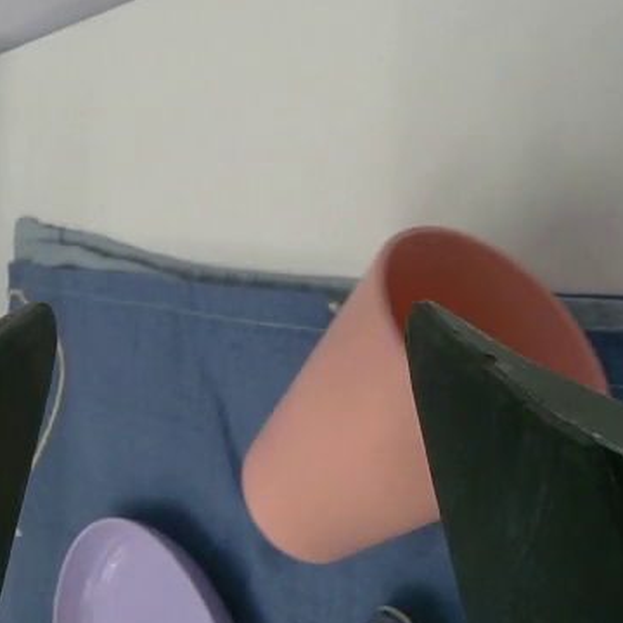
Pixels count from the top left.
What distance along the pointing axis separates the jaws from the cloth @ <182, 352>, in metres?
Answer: 0.121 metres.
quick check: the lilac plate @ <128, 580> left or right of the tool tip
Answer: Left.
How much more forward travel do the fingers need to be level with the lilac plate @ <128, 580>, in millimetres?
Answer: 21 millimetres.
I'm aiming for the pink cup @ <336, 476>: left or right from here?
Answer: Right.
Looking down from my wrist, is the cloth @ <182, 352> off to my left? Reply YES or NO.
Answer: YES.
